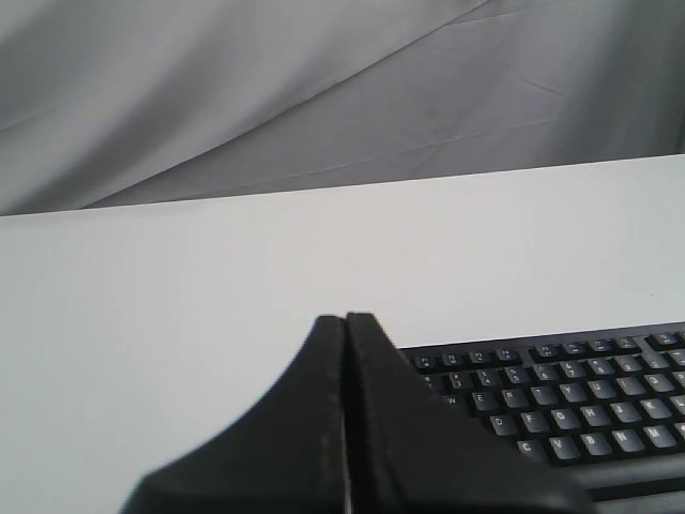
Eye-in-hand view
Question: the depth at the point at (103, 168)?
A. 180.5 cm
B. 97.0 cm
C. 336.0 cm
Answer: B

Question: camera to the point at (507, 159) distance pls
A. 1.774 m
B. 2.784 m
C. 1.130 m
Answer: C

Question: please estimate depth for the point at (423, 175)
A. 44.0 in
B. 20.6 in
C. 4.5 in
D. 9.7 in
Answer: A

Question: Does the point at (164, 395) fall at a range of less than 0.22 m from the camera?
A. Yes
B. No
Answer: B

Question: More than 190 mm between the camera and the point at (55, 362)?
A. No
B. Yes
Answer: B

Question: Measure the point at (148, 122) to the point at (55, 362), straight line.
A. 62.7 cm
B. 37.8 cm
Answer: A

